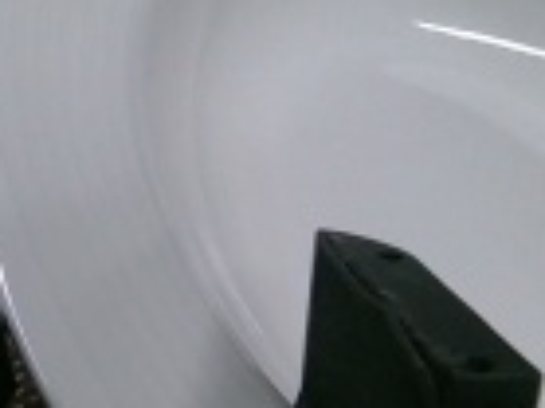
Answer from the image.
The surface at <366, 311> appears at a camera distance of 0.086 meters.
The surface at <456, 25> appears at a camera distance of 0.207 meters.
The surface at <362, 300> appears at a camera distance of 0.087 meters.
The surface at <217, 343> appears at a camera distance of 0.094 meters.
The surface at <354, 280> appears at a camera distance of 0.090 meters.
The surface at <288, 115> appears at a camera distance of 0.169 meters.
